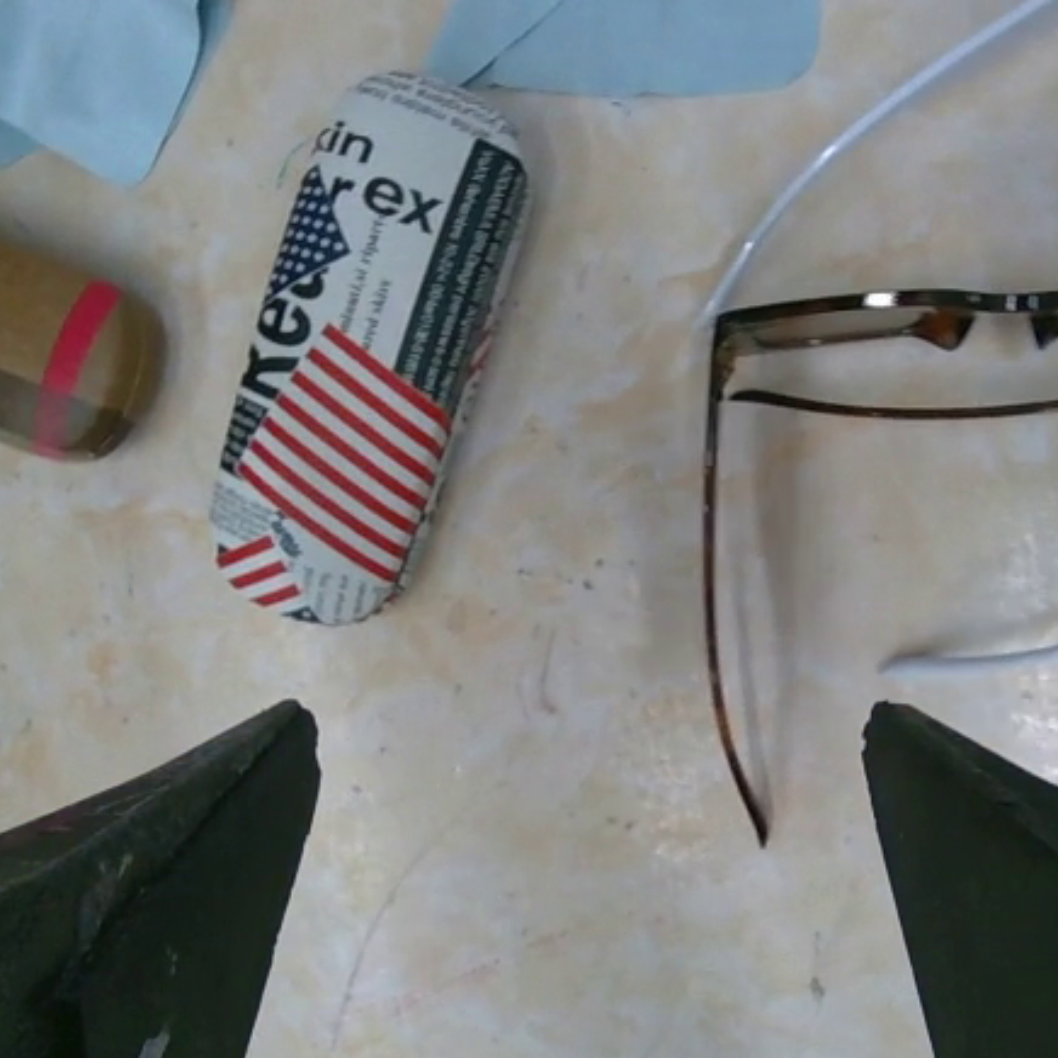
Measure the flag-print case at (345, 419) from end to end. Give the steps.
True size ≈ 15.6 cm
Endpoints: (284, 612), (451, 87)
Size in pixels = √((451 − 284)² + (612 − 87)²) = 551 px
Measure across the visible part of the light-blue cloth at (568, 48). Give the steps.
True size ≈ 11.4 cm
Endpoints: (433, 48), (816, 48)
Size in pixels = 816 − 433 = 383 px
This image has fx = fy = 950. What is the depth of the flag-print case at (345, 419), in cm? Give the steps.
Distance from the camera = focal length × true size / size in pixels = 950 × 15.6 / 551 = 26.9 cm
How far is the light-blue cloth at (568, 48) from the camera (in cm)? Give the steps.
Distance from the camera = focal length × true size / size in pixels = 950 × 11.4 / 383 = 28.3 cm
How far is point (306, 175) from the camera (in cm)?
26.3
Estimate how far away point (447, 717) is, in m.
0.306
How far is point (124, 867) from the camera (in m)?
0.089
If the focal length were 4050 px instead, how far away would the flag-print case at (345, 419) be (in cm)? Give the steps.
Distance from the camera = focal length × true size / size in pixels = 4050 × 15.6 / 551 = 114.7 cm
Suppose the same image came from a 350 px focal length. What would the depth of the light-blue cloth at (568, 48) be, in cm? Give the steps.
Distance from the camera = focal length × true size / size in pixels = 350 × 11.4 / 383 = 10.4 cm
